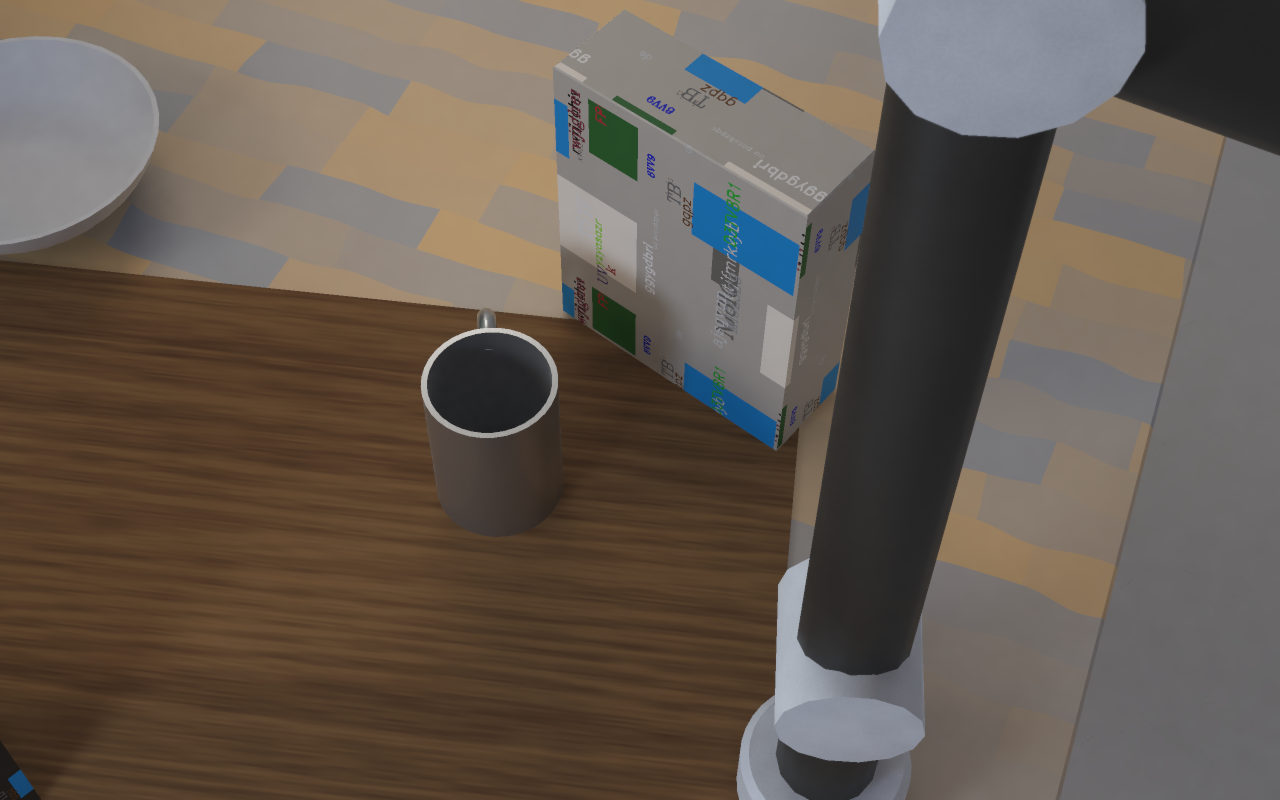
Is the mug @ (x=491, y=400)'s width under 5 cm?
no

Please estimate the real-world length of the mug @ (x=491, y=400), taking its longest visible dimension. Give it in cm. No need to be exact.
12

